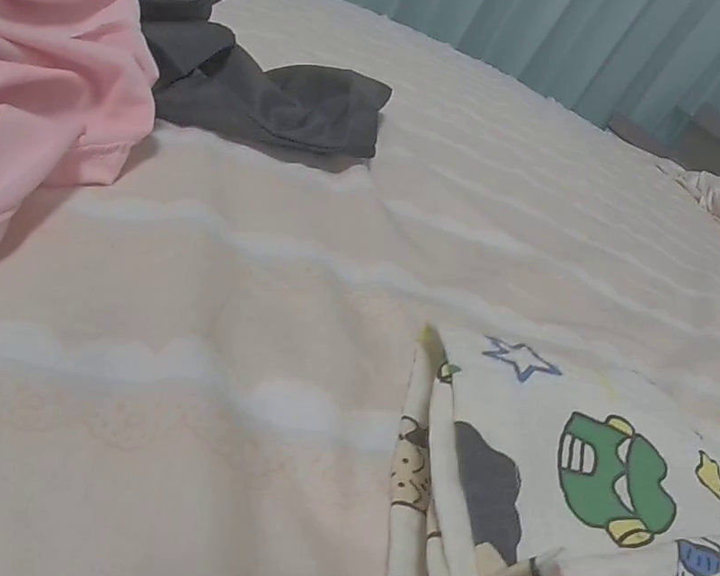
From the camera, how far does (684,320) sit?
299mm

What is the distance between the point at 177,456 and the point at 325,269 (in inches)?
3.84

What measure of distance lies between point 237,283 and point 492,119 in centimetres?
47.7

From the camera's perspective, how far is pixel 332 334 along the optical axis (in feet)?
0.536

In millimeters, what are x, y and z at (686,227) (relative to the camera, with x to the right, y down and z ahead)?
(470, -122, 605)

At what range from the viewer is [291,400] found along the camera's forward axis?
0.136 metres

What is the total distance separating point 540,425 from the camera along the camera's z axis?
12.6cm

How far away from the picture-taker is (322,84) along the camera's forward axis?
306 millimetres

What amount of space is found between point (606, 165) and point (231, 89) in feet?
1.913

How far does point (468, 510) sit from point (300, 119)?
0.765 ft

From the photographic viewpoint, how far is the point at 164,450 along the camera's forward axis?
114 mm

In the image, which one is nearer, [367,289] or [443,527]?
[443,527]

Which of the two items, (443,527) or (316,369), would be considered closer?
(443,527)

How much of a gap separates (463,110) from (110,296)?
47.2 centimetres

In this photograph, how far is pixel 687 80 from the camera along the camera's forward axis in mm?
1351

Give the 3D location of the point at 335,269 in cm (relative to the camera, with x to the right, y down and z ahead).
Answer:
(-1.0, -0.8, 19.4)

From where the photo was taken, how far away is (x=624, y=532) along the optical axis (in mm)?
102

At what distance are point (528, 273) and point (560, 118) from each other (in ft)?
2.465

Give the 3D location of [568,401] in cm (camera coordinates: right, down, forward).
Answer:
(6.6, 3.4, 13.6)

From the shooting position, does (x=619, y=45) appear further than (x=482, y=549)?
Yes

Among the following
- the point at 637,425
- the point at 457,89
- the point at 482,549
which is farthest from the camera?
the point at 457,89

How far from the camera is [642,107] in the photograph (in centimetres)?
143.9

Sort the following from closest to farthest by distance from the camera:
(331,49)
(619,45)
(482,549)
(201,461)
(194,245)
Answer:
(482,549) → (201,461) → (194,245) → (331,49) → (619,45)
